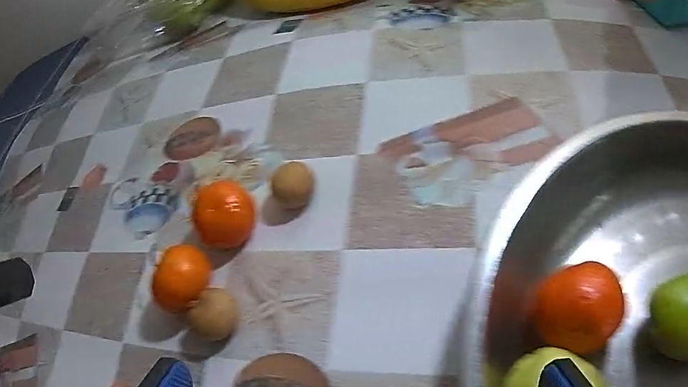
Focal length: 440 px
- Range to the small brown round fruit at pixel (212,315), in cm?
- ~19.8cm
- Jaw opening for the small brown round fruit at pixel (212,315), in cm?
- ~2.3cm
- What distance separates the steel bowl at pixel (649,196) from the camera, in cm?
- ~18.5cm
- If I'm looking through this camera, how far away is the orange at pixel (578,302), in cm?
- ~14.3cm
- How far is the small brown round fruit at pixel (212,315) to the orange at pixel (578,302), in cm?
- ~16.1cm
